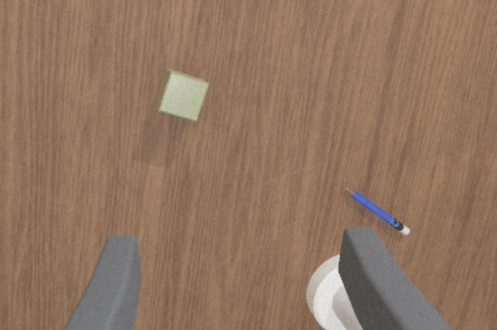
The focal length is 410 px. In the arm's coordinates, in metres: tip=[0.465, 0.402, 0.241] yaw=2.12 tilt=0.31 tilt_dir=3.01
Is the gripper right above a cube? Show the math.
Cube: pixel (182, 94)
Spot straight below the gripper: (160, 106)
Error right in the picture ≈ 0.015 m
Error up in the picture ≈ 0.015 m
Picture right, in the arm's axes = (cos(yaw), sin(yaw)) = (cos(2.12), sin(2.12)) = (-0.522, 0.853)
Picture up, in the arm's axes = (-sin(yaw), cos(yaw)) = (-0.853, -0.522)
Move = error right · picture right + error up · picture up = 0.015 · (-0.522, 0.853) + 0.015 · (-0.853, -0.522) = (-0.021, 0.005) m
New position = tip + move = (0.465, 0.402) + (-0.021, 0.005) = (0.444, 0.407) m
Length of the move = √((-0.021)² + 0.005²) = 0.022 m
Lined up (within 0.02 m)? 0.022 ≥ 0.02, so no
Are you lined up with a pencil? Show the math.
Pencil: pixel (378, 211)
Spot straight below the gripper: (160, 106)
Error right in the picture ≈ 0.228 m
Error up in the picture ≈ -0.131 m
Picture right, in the arm's axes = (cos(yaw), sin(yaw)) = (cos(2.12), sin(2.12)) = (-0.522, 0.853)
Picture up, in the arm's axes = (-sin(yaw), cos(yaw)) = (-0.853, -0.522)
Move = error right · picture right + error up · picture up = 0.228 · (-0.522, 0.853) + (-0.131) · (-0.853, -0.522) = (-0.007, 0.263) m
New position = tip + move = (0.465, 0.402) + (-0.007, 0.263) = (0.458, 0.665) m
Length of the move = √((-0.007)² + 0.263²) = 0.263 m
Lined up (within 0.02 m)? 0.263 ≥ 0.02, so no
